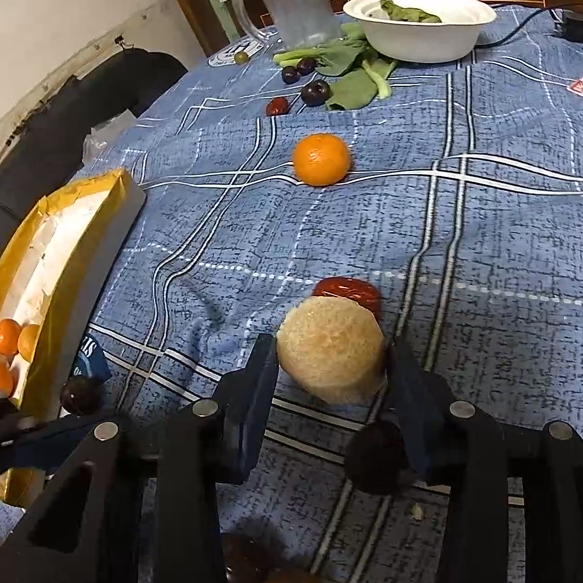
If the left half of the photo were blacked out, could you still see the part of the yellow-rimmed tray at (58, 228)?
Answer: no
If air were blown at the dark fruit at (379, 454) from the outside inward toward the photo's middle, which way would the dark fruit at (379, 454) be pushed, right or left?
Answer: left
Moving sideways, through which edge could the dark fruit at (379, 454) leave the frame after the shorter trip: right or left?
Answer: right
